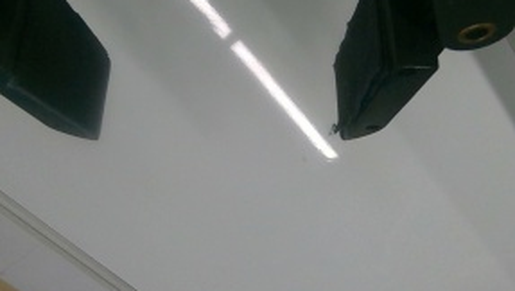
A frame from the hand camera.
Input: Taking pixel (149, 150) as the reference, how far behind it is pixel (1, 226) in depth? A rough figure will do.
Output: Roughly 76 mm
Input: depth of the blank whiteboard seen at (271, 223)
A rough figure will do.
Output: Roughly 221 mm
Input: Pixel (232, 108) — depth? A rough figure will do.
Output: Roughly 179 mm
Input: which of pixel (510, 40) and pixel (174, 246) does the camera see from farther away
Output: Pixel (174, 246)
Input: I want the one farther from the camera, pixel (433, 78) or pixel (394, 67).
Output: Pixel (433, 78)
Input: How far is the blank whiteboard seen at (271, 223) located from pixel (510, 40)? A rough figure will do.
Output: Roughly 143 mm
